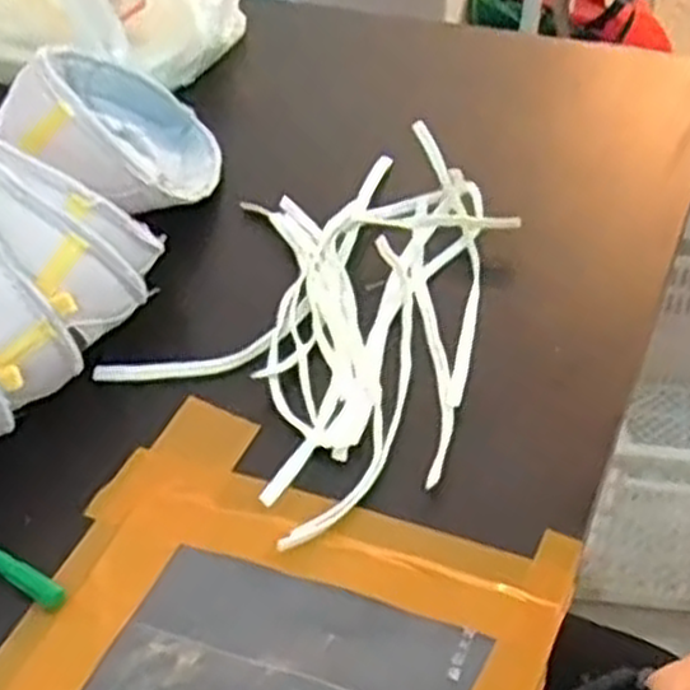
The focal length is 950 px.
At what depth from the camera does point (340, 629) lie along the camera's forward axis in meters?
0.367

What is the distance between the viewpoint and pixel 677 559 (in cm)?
114.1

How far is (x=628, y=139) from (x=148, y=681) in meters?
0.509

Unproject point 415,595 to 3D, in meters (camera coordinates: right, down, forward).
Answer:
(0.029, 0.102, 0.373)

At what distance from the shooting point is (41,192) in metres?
0.458

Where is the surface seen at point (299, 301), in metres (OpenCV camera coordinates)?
(-0.021, -0.020, 0.494)

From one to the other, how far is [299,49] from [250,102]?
0.054 m

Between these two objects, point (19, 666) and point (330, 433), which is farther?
point (330, 433)

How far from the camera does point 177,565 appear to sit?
1.322 feet

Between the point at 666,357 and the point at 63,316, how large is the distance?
1173 millimetres

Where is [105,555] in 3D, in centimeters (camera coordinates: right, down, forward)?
(-10.0, 9.1, 41.0)

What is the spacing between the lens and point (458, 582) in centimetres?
37.3

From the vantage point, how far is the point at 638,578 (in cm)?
117.0

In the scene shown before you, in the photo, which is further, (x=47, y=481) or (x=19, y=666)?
(x=47, y=481)

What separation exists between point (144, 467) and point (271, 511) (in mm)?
69

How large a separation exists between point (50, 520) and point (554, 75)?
0.466 meters

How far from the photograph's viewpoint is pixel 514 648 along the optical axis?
351mm

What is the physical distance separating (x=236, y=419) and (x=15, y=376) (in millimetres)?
94

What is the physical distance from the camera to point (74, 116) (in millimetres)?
522

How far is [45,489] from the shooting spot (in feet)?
1.443
